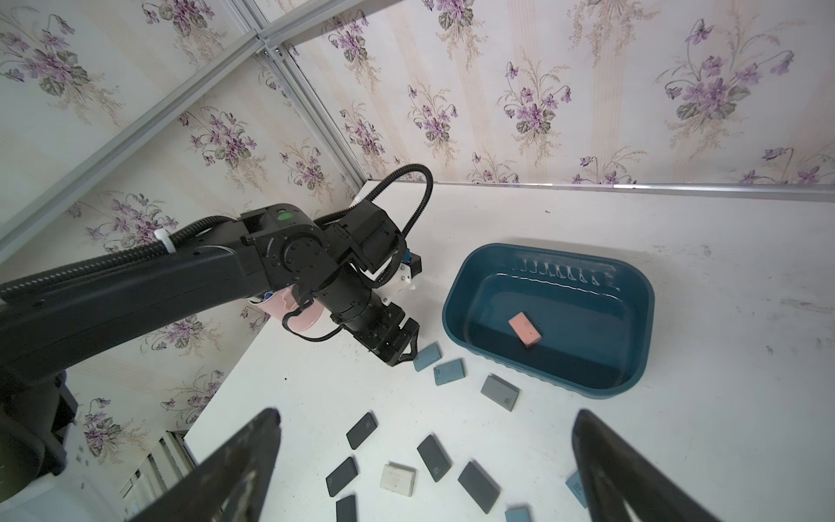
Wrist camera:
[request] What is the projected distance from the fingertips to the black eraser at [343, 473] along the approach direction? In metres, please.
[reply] around 0.183 metres
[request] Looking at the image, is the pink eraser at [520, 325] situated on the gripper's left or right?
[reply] right
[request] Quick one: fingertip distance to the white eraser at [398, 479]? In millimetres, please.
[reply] around 367 millimetres
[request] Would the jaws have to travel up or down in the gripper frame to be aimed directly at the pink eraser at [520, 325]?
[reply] down
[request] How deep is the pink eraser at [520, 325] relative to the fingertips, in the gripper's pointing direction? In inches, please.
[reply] around 11.1 inches
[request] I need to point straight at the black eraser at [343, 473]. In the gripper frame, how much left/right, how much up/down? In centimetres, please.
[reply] left by 11.1 centimetres, down by 35.4 centimetres
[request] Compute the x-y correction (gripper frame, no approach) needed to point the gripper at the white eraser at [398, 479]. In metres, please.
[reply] left by 0.031 metres, down by 0.328 metres
